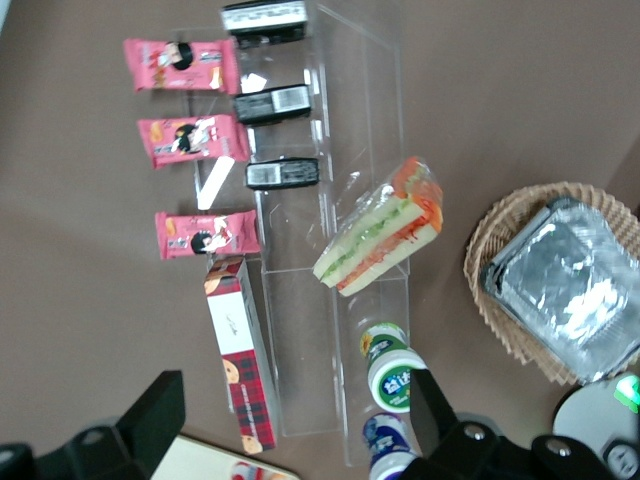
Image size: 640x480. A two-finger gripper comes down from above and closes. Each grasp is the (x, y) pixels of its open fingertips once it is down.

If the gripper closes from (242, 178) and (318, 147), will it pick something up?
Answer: Yes

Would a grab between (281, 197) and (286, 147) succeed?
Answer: Yes

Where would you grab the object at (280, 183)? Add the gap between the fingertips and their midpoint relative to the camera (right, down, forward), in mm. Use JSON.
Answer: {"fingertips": [[281, 148], [287, 197]], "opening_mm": 51, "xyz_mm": [-42, -71, 407]}

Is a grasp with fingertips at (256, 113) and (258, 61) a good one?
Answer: No

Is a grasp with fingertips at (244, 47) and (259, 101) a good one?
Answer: No

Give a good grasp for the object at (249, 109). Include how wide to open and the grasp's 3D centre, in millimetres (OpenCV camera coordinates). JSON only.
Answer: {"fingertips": [[270, 81], [280, 133]], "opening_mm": 52, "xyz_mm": [-49, -135, 392]}

